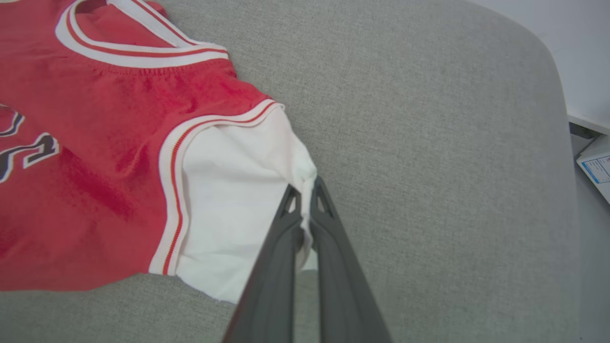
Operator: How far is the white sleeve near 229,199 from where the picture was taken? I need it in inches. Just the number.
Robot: 5.8
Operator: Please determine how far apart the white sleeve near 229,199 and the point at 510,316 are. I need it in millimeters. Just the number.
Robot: 232
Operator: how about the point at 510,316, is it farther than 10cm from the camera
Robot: yes
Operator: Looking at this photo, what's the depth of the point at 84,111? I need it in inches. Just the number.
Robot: 6.1
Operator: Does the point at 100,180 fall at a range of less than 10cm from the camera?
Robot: no
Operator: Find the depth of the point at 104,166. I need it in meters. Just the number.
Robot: 0.149
